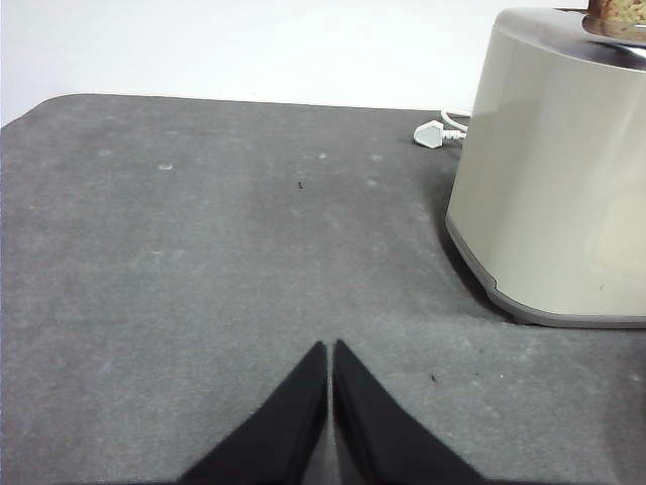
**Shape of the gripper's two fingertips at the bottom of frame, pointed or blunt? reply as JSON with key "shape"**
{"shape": "pointed"}

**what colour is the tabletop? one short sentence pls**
The tabletop is dark grey.

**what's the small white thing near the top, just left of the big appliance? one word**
Plug

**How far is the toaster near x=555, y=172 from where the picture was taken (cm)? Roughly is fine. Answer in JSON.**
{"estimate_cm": 26}

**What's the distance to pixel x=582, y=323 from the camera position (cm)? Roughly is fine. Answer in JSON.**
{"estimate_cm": 31}

